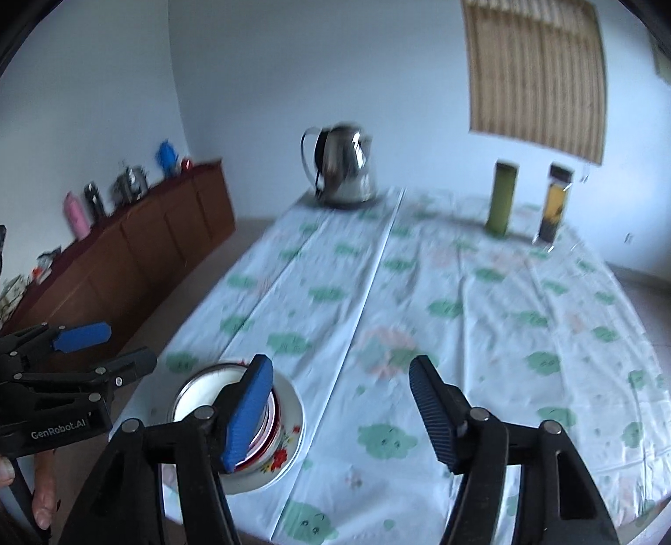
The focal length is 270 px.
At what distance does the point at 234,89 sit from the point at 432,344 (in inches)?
96.93

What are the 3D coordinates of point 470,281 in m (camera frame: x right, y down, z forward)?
(0.255, 0.014, 0.464)

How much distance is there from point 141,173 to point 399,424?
7.268 feet

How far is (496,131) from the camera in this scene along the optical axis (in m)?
1.464

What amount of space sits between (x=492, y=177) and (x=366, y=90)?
1.100m

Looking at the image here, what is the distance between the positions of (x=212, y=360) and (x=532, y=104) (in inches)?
87.38

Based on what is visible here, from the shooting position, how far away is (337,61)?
151.2 centimetres

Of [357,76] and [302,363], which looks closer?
[302,363]

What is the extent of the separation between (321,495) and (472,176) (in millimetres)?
2052

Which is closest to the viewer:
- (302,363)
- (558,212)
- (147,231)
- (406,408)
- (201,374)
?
(201,374)

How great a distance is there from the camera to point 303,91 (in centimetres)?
172.5

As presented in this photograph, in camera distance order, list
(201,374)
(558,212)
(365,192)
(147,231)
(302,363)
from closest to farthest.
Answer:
1. (201,374)
2. (302,363)
3. (558,212)
4. (365,192)
5. (147,231)

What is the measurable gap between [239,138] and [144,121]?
0.978 m

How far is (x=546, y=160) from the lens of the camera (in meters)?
1.399

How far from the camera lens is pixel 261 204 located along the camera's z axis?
246.6 centimetres

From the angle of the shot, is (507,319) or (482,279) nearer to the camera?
(507,319)

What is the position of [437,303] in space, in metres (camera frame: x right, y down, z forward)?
(0.170, 0.050, 0.426)

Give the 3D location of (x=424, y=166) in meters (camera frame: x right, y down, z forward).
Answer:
(0.651, -0.792, 1.802)

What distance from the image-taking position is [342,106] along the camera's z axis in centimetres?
172.4

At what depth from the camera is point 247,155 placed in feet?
7.199

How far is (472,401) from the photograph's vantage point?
27.6cm

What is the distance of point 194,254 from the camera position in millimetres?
2143

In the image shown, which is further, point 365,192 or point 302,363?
point 365,192
